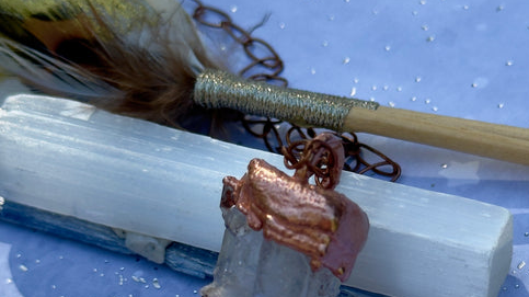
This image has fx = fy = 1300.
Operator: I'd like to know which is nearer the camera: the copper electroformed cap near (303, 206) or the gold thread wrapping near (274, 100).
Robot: The copper electroformed cap
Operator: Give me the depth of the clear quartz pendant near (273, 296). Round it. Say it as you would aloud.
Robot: Eight inches
